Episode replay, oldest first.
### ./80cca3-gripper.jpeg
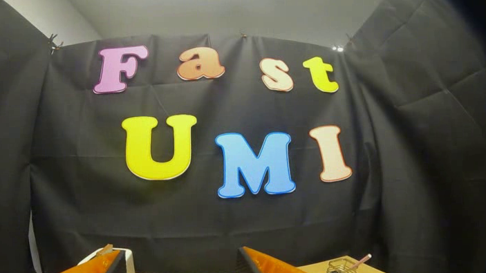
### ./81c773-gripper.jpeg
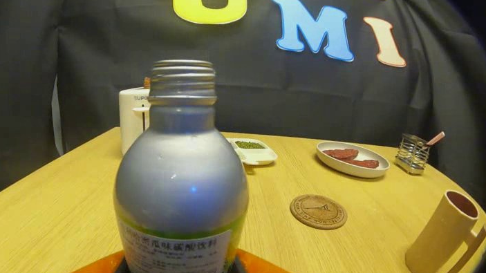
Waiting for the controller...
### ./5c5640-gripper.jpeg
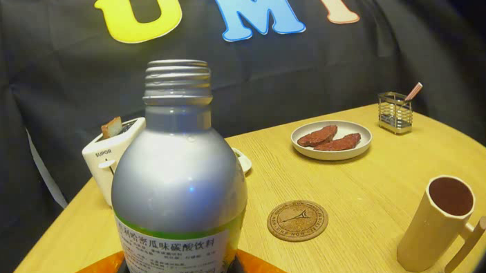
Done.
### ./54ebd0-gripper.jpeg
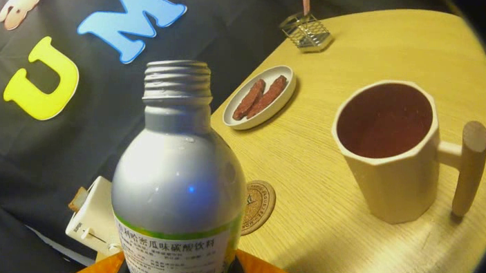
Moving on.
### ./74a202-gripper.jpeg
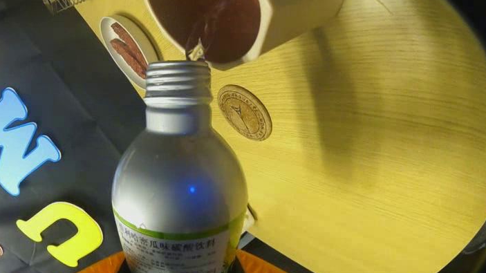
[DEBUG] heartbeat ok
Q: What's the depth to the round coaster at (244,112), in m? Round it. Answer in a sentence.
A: The scene depth at the round coaster at (244,112) is 0.3 metres.
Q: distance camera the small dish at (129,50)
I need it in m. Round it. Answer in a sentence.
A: The small dish at (129,50) sits 0.4 metres from the camera.
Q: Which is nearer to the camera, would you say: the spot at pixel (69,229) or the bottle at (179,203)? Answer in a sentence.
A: Comparing the spot at pixel (69,229) and the bottle at (179,203), the smaller distance from the camera belongs to the bottle at (179,203).
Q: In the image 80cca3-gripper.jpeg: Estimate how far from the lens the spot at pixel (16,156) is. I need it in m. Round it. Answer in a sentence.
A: In camera coordinates, the spot at pixel (16,156) has a depth of 0.6 metres.
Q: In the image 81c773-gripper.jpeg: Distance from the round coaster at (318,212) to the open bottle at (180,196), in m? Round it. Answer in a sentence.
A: The real-world distance between the open bottle at (180,196) and the round coaster at (318,212) is approximately 0.3 metres.
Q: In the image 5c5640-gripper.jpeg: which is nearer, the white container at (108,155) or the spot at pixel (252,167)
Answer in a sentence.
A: Between the white container at (108,155) and the spot at pixel (252,167), the one more in the foreground is the white container at (108,155).
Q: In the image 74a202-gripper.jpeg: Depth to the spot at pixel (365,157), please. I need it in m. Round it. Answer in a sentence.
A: Along the camera's viewing axis, the spot at pixel (365,157) is 0.2 metres out.
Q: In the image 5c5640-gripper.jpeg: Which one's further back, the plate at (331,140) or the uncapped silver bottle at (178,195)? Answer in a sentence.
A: Between the plate at (331,140) and the uncapped silver bottle at (178,195), the one lying at greater depth is the plate.
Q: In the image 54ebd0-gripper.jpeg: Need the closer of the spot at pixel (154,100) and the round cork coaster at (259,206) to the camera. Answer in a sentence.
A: Of the two, the spot at pixel (154,100) and the round cork coaster at (259,206), the one nearest the camera is the spot at pixel (154,100).
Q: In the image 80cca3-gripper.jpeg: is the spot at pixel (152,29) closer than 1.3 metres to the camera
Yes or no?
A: No
